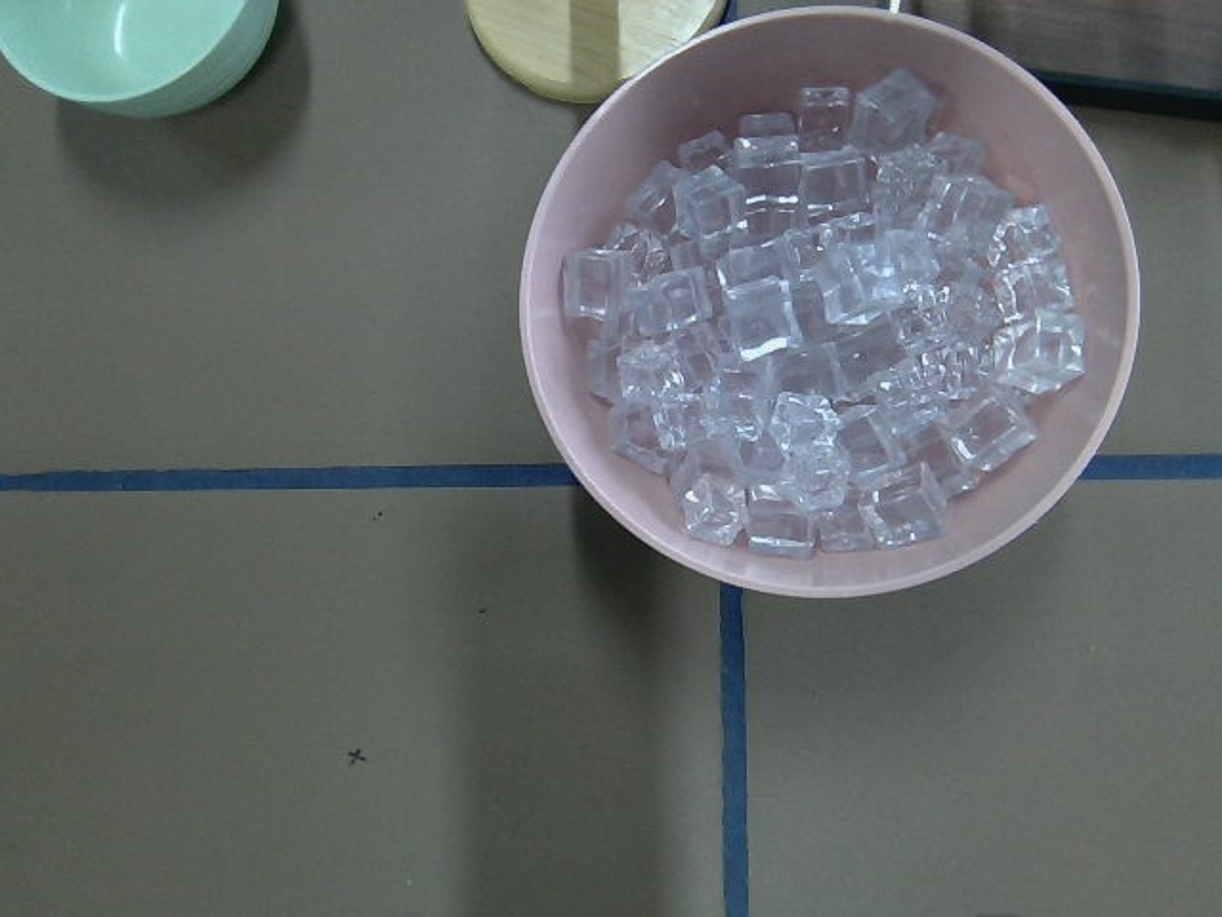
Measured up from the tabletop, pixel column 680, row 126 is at 0.068 meters.
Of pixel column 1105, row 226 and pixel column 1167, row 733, pixel column 1167, row 733 is lower.
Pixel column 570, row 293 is 0.071 meters above the tabletop.
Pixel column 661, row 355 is 0.058 meters above the tabletop.
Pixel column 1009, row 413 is 0.060 meters above the tabletop.
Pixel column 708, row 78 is 0.080 meters above the tabletop.
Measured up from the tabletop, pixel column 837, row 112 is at 0.067 meters.
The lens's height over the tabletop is 0.391 meters.
